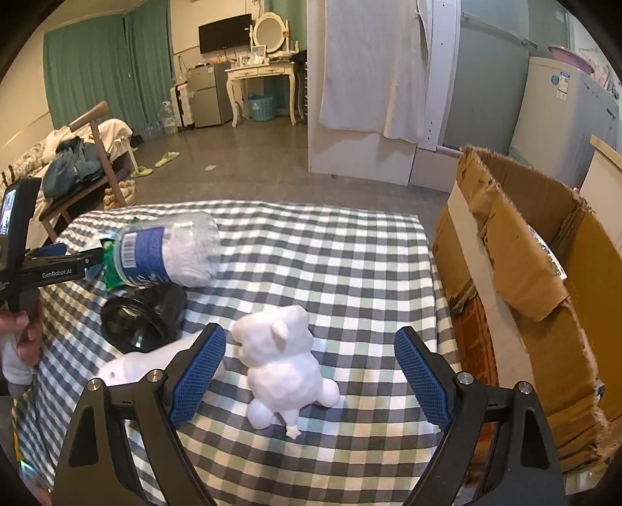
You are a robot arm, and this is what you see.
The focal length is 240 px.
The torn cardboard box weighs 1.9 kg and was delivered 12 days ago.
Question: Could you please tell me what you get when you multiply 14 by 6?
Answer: Multiplying 14 by 6 gives 84.

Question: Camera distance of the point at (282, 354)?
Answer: I'd estimate 11.9 cm.

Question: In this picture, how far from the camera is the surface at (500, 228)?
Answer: 11.6 cm.

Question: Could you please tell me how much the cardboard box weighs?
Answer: 1.9 kg

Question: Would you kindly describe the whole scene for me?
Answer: A two-fingered gripper reaches over a table covered with a checkered cloth, where a white bear-like figure, a clear plastic container and a dark glossy object are lying. A torn cardboard box stands to the right. Behind the table is a living space with a wooden chair, a dressing table with a mirror, a wall-mounted screen and curtains.

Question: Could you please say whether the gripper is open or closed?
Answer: It is open.

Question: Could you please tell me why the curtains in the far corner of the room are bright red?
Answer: They're actually green, not red.

